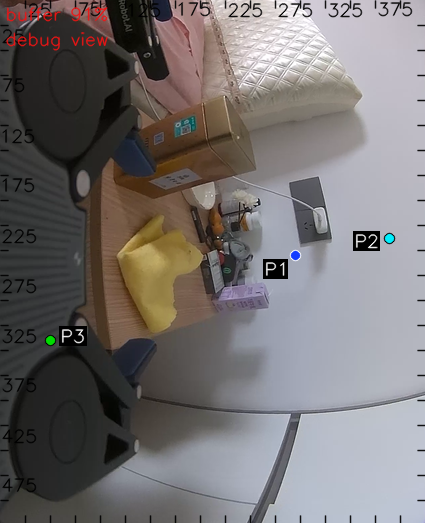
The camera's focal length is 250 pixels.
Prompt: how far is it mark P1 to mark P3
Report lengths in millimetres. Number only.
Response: 632

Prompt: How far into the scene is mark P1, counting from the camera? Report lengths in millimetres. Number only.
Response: 623

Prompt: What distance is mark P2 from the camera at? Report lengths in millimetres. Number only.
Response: 519

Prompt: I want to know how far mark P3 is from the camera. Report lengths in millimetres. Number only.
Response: 44

